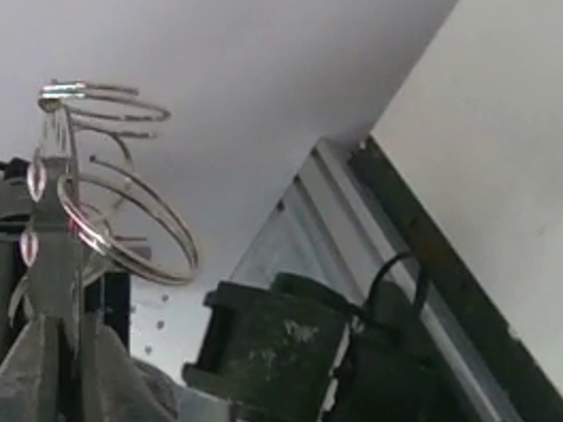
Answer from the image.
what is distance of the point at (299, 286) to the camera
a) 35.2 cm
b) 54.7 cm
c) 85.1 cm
b
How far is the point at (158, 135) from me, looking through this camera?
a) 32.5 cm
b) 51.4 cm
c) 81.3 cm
c
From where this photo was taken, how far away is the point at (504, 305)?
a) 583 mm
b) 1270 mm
a
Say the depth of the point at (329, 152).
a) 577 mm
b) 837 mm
b
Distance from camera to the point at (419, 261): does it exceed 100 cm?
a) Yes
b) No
b
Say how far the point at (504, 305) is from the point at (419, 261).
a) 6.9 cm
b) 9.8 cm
b
